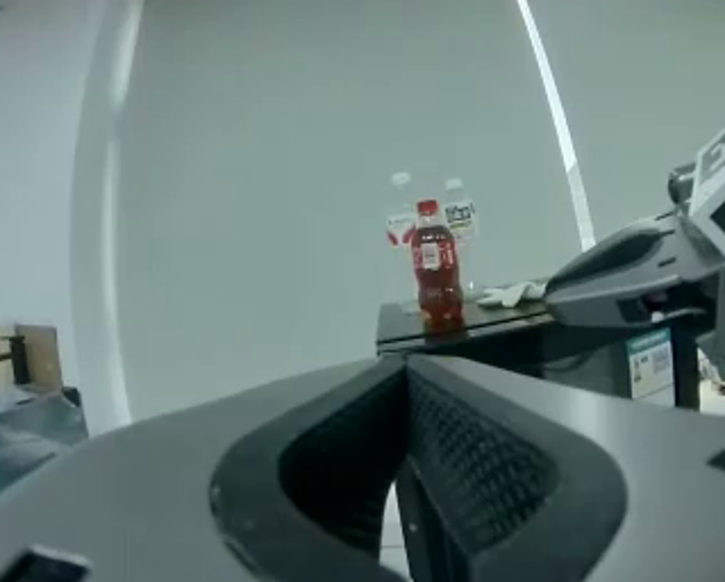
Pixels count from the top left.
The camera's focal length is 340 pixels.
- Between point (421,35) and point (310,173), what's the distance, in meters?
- roughly 0.688 meters
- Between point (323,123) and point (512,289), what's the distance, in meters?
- roughly 0.934 meters
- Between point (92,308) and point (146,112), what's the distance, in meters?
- roughly 0.793 meters
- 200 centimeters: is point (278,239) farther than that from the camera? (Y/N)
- N
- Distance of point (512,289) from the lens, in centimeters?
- roughly 46.5 centimeters
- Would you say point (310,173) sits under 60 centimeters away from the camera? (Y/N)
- N
